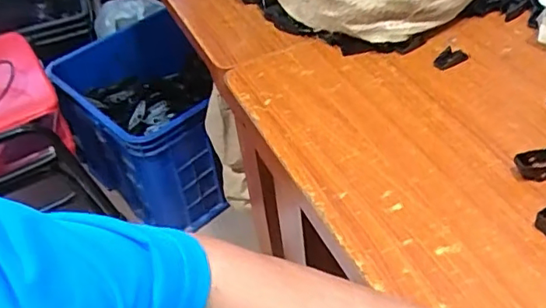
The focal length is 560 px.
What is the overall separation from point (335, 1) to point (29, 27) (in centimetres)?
109.8

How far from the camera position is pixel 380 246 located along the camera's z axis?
462 mm

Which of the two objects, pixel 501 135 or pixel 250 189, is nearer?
pixel 501 135

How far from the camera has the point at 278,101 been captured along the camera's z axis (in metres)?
0.61

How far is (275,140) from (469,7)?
0.33m

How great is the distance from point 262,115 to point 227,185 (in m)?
0.49

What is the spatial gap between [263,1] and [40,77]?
51.5 centimetres

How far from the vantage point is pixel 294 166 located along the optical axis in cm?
54.6

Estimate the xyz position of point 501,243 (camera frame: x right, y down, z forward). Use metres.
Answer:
(0.185, 0.072, 0.456)

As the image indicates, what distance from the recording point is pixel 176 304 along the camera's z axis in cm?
29.3

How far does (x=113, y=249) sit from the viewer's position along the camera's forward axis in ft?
0.90

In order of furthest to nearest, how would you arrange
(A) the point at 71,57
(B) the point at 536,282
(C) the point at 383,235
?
(A) the point at 71,57
(C) the point at 383,235
(B) the point at 536,282

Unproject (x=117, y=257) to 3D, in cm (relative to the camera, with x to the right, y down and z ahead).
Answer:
(-7.6, 5.0, 27.4)

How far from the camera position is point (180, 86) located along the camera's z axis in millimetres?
1420

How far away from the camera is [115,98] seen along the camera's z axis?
1.32m

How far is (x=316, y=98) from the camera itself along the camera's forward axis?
611 millimetres

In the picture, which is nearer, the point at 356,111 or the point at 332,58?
the point at 356,111

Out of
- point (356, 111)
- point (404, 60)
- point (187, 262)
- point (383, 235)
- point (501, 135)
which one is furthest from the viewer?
point (404, 60)

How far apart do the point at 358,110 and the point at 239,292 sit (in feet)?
1.09

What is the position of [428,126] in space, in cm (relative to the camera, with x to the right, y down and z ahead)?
(15.7, -2.8, 56.3)

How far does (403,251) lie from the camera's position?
0.46 meters

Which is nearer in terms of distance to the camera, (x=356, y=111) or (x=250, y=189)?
(x=356, y=111)
